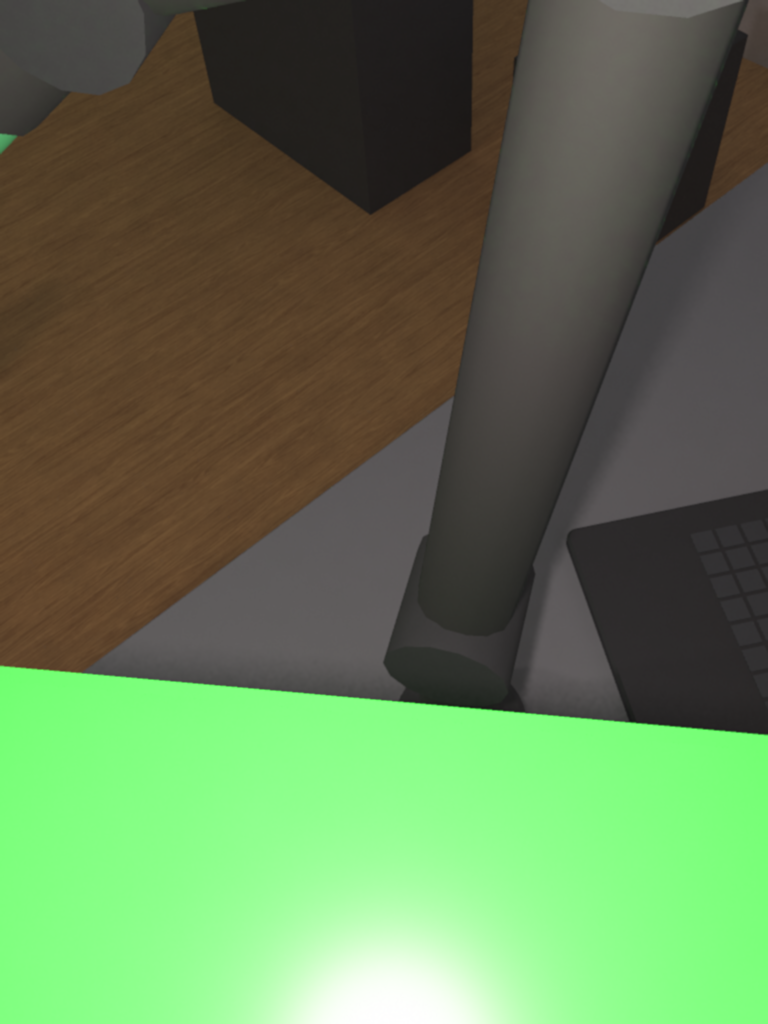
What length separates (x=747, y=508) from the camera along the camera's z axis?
73.7cm

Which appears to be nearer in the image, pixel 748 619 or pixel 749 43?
pixel 748 619

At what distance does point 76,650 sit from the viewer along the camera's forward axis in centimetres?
167.3

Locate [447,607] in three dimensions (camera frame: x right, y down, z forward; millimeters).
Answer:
(29, 44, 464)

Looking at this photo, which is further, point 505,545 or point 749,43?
point 749,43

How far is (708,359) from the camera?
834mm

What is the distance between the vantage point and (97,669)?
0.711m

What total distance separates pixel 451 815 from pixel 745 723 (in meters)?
0.471

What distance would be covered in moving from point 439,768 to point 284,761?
0.038m

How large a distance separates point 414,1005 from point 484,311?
196 millimetres

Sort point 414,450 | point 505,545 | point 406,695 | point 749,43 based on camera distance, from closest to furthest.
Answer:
point 505,545 < point 406,695 < point 414,450 < point 749,43

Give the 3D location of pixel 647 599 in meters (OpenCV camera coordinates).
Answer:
(0.185, 0.061, 0.701)

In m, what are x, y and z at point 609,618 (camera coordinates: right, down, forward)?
(0.157, 0.074, 0.695)

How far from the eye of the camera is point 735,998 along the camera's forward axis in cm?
21.1

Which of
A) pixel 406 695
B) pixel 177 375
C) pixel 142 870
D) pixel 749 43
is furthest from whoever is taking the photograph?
pixel 749 43

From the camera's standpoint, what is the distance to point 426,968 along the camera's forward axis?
21.7cm

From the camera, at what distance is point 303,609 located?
727mm

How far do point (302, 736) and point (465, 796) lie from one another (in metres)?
0.043

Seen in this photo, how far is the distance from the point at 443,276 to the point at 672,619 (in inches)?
60.18

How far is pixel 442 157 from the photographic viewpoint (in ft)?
7.440

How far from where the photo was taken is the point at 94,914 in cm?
22.8

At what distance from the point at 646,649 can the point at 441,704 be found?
190mm
